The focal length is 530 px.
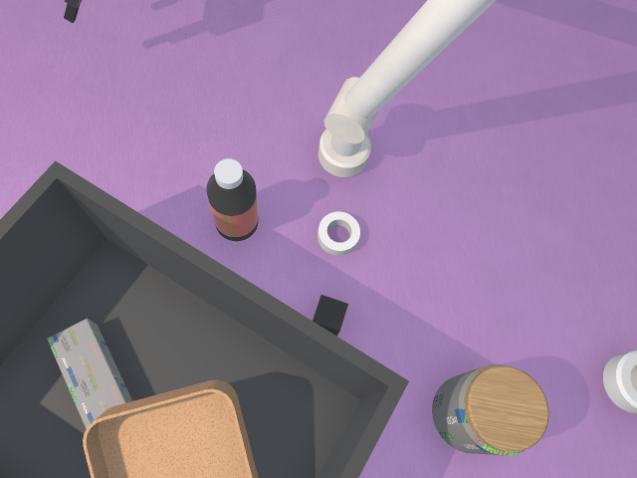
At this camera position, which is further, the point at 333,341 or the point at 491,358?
the point at 491,358

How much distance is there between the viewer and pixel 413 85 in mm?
799

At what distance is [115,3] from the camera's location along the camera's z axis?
809mm

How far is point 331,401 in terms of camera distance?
24.64 inches

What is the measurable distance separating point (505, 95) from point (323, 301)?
436 mm

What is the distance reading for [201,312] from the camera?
651mm

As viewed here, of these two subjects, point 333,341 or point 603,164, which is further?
point 603,164

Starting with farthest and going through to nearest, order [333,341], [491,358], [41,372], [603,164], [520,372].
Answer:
[603,164]
[491,358]
[41,372]
[520,372]
[333,341]

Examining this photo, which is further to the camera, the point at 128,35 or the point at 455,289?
the point at 128,35

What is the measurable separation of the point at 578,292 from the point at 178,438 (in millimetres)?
528

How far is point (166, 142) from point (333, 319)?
0.337 m

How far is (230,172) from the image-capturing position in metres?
0.568

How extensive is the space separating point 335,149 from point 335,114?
0.092 m

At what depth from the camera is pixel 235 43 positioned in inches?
31.50

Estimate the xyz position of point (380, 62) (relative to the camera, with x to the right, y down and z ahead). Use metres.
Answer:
(0.063, -0.178, 0.536)

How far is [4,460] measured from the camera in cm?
57.7

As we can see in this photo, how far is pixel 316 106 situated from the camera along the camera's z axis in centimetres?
77.2

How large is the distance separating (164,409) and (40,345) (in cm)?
19.6

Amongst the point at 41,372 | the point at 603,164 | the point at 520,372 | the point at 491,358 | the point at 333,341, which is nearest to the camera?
the point at 333,341

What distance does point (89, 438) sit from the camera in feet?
1.673

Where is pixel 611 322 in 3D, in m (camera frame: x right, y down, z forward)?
(0.380, 0.108, 0.691)

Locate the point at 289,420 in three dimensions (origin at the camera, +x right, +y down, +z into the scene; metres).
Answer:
(-0.034, 0.210, 0.615)

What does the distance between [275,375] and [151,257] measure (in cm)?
19.9
